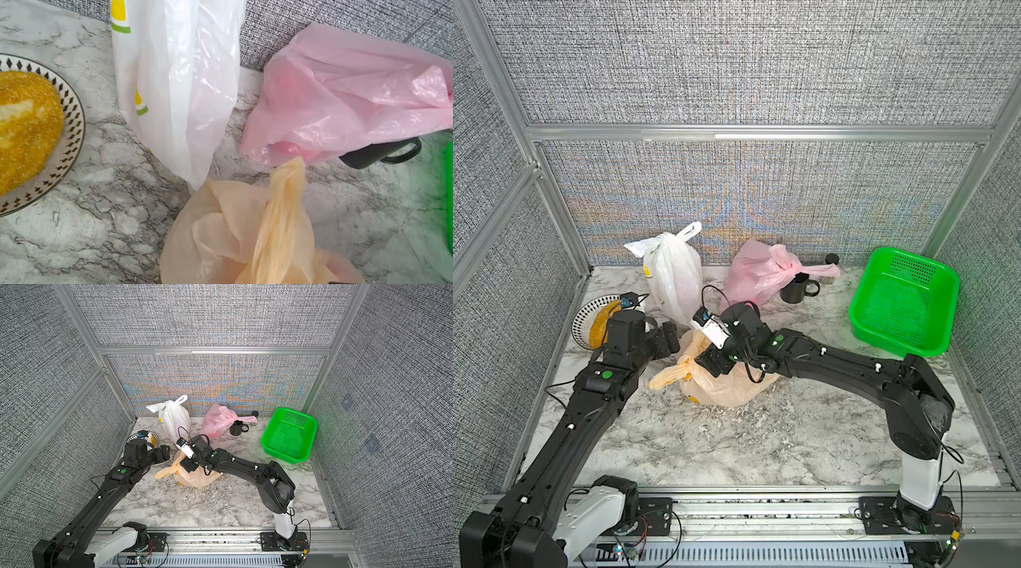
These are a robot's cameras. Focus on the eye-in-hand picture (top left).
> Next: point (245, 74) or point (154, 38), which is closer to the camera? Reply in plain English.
Point (154, 38).
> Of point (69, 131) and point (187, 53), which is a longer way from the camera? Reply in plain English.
I think point (69, 131).
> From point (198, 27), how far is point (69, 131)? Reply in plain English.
195 mm or so.
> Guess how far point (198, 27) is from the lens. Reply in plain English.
Its depth is about 272 mm.
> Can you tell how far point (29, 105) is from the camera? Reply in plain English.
The camera is 237 mm from point (29, 105).
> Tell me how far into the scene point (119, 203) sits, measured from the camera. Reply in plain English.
Looks like 285 mm.
